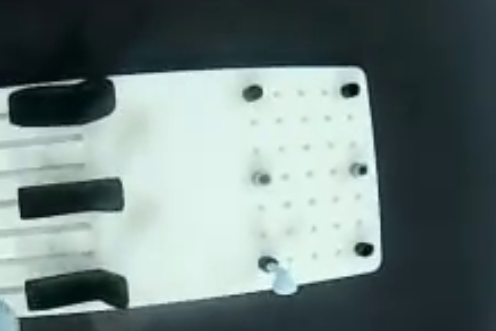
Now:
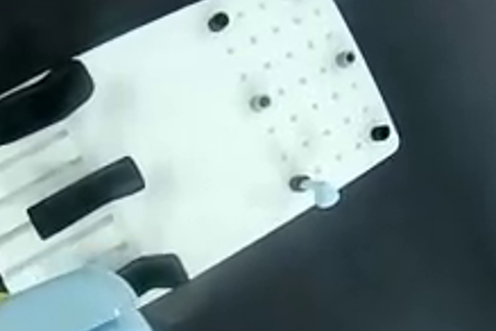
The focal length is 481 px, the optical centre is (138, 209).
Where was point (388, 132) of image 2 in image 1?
[372, 252]
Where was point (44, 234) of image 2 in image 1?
[24, 215]
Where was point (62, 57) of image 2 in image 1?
[100, 72]
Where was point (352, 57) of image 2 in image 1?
[365, 171]
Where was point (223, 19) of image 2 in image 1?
[257, 91]
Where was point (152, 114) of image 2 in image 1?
[160, 151]
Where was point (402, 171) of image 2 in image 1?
[373, 291]
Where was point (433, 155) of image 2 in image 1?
[411, 289]
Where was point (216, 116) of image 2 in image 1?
[215, 175]
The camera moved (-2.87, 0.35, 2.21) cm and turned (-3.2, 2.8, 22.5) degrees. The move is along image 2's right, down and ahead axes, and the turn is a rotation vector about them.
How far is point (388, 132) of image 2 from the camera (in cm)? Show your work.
Match in image 1: (372, 252)
Lens distortion: too large to triangulate
Depth ≈ 31.2 cm
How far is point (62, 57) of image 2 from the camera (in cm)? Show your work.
Match in image 1: (100, 72)
Lens distortion: too large to triangulate
Depth ≈ 29.1 cm
